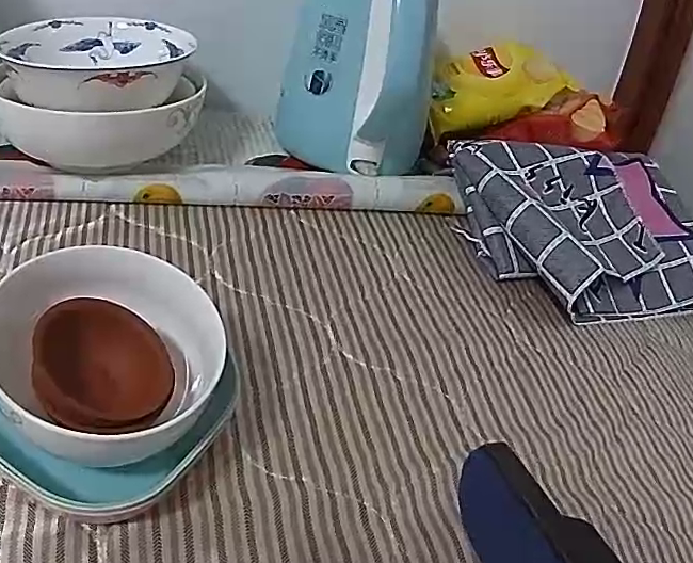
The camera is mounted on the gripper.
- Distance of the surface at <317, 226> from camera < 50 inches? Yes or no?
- yes
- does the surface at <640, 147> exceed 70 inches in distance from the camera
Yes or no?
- no
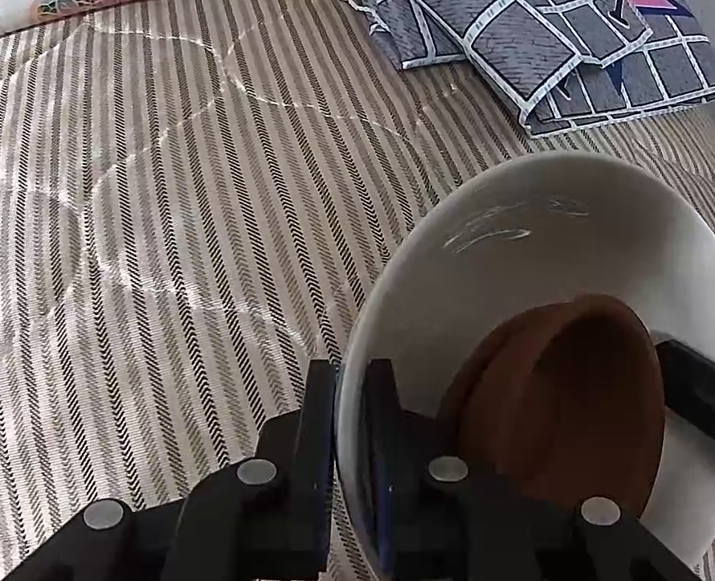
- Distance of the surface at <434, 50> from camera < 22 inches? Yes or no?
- yes
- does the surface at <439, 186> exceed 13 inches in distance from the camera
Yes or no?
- no
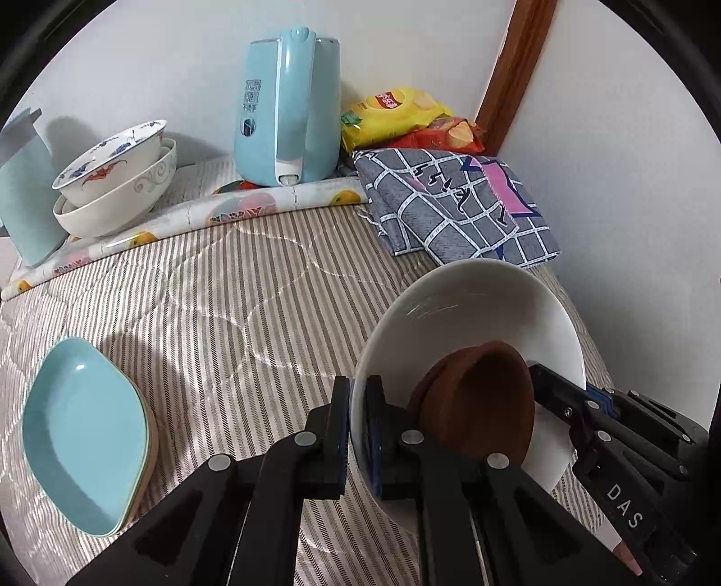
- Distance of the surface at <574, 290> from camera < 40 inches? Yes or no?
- yes
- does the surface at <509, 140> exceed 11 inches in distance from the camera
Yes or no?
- yes
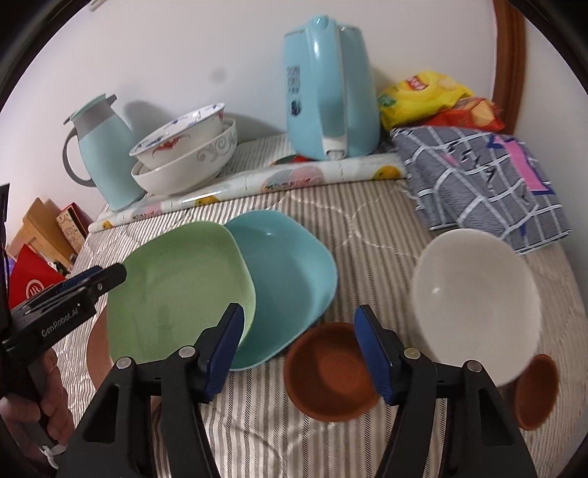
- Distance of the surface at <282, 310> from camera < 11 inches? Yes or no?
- yes
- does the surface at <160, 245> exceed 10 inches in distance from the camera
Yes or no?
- no
